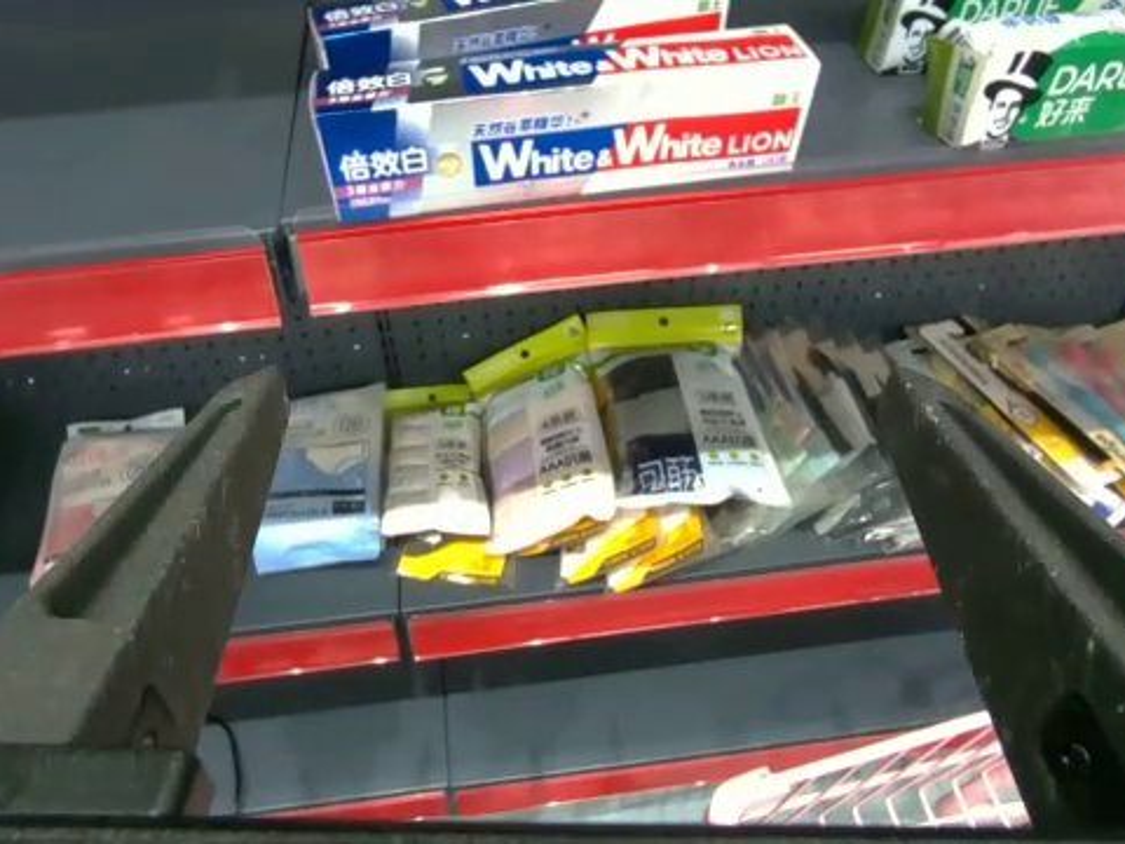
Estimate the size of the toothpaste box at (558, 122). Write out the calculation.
Physical size ≈ 22.4 cm
Edge pixels: (323, 150), (812, 94)
Size in the image = sqrt((812 - 323)^2 + (150 - 94)^2) = 492 px
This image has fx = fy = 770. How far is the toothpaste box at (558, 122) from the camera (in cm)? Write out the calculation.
Distance from the camera = focal length * physical size / size in the image = 770 * 22.4 / 492 = 35.1 cm
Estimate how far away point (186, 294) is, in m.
0.38
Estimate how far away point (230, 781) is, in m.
0.93
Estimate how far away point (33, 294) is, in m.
0.37
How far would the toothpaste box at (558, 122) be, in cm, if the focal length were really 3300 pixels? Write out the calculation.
Distance from the camera = focal length * physical size / size in the image = 3300 * 22.4 / 492 = 150.2 cm
